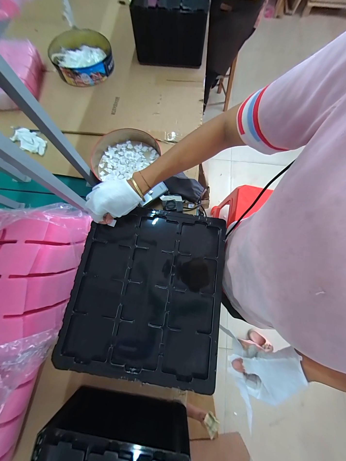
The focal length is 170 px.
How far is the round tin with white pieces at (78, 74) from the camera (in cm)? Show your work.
Edges: (48, 56), (112, 56)
Physical size ≈ 32.9 cm
Size in pixels = 112 - 48 = 64 px
Depth = focal length · physical size / size in pixels = 170 · 32.9 / 64 = 87.4 cm
